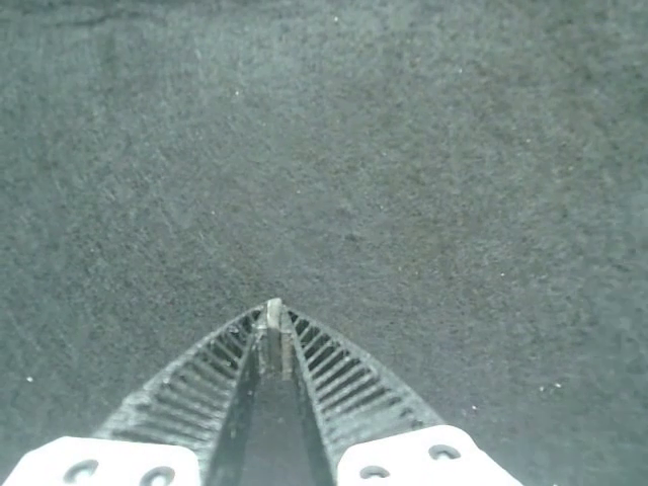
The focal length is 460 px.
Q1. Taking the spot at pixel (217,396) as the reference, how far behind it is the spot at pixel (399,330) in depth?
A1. 4.8 centimeters

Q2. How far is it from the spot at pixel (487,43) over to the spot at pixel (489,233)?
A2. 6.0 centimeters

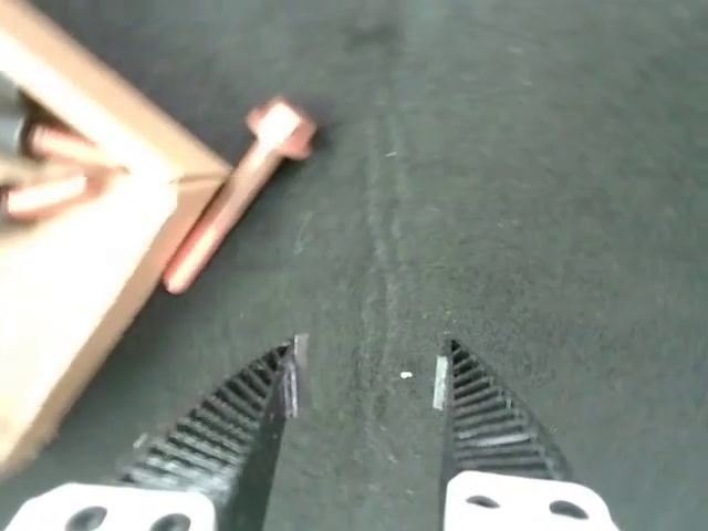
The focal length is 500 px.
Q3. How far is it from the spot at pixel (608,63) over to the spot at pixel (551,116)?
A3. 2.0 centimeters

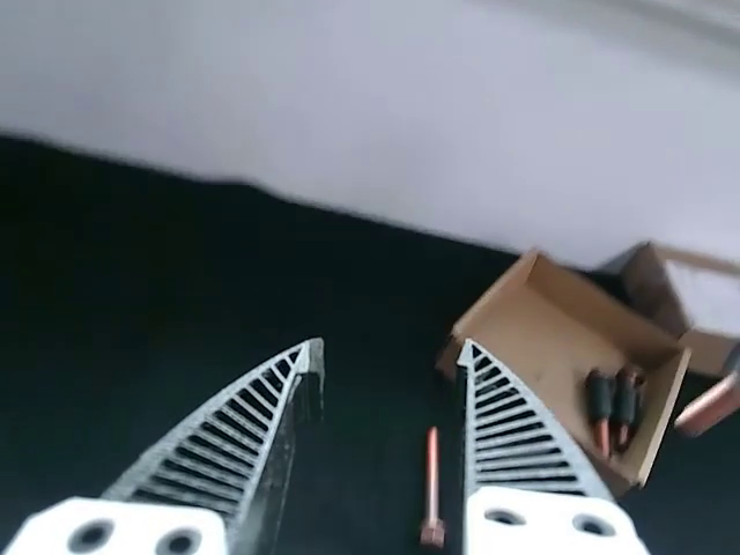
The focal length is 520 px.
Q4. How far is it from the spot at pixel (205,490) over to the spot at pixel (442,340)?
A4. 34.4 centimeters

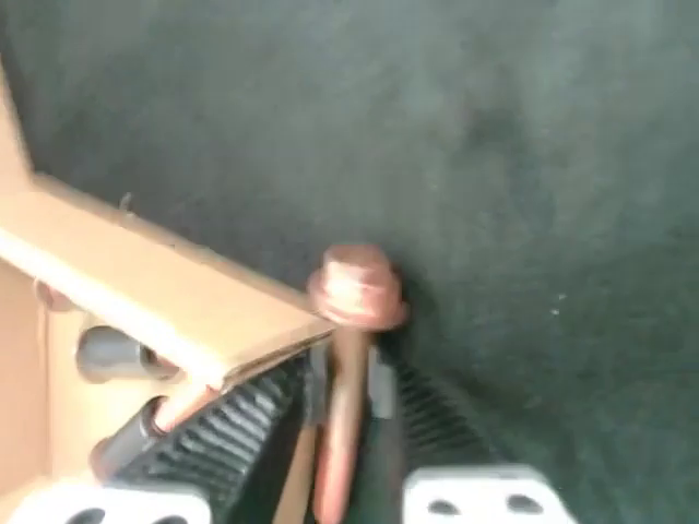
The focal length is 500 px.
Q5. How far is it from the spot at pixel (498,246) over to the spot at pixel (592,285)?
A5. 2.3 centimeters

